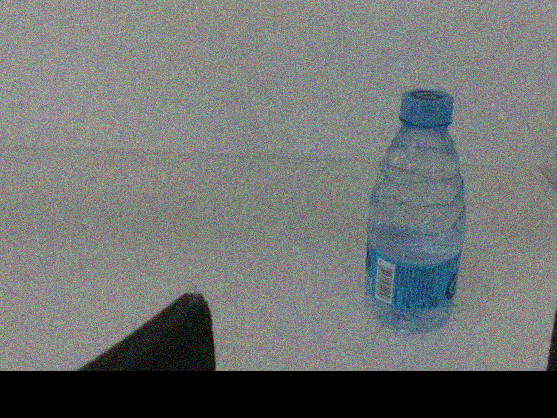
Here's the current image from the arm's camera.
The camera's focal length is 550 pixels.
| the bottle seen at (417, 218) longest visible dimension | 6.4 inches |
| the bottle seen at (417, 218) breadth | 2.5 inches |
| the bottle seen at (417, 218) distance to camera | 13.7 inches |
